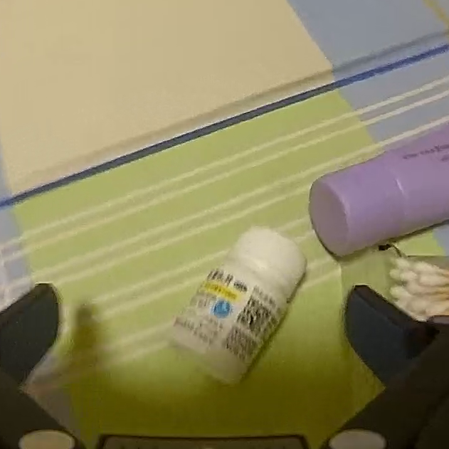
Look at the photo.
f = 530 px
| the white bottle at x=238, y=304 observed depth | 155 mm |
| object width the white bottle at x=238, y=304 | 27 mm |
